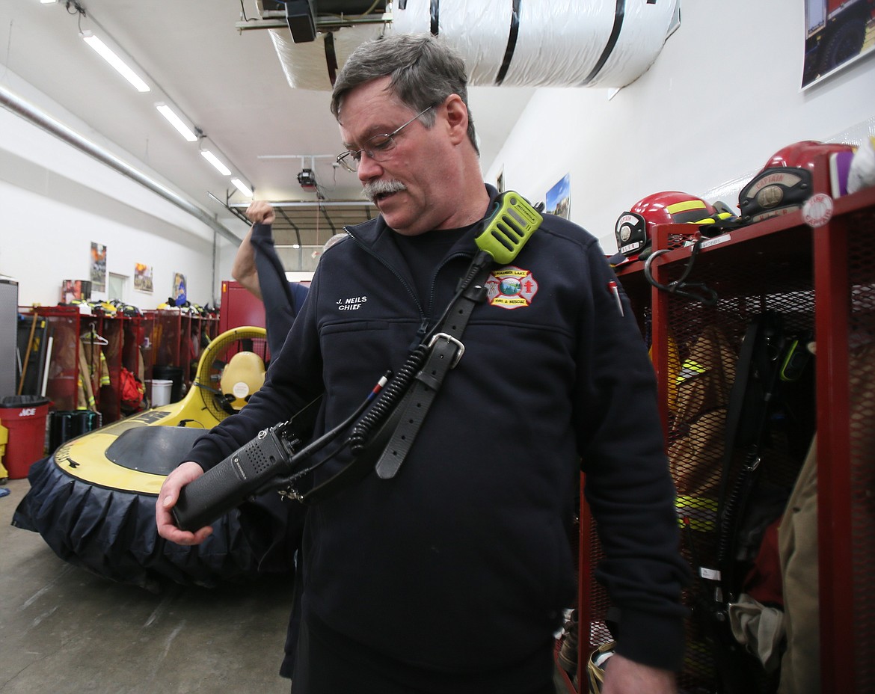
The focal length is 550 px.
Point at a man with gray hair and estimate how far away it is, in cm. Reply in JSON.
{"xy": [481, 438], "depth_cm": 79.3}
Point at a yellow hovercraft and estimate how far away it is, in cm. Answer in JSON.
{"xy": [133, 477], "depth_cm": 230.9}
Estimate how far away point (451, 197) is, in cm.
92.1
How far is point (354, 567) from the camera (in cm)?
82.7
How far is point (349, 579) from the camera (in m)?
0.83
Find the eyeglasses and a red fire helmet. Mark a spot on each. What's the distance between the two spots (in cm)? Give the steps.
Eyeglasses: at (375, 146), depth ~ 92.1 cm
Red fire helmet: at (785, 179), depth ~ 107.6 cm
Difference in the image plane ~ 78.9 cm
Depth difference = 107.6 - 92.1 = 15.5 cm
Straight-line distance = sqrt(difference in the image plane**2 + depth difference**2) = sqrt(78.9**2 + 15.5**2) = 80.4 cm
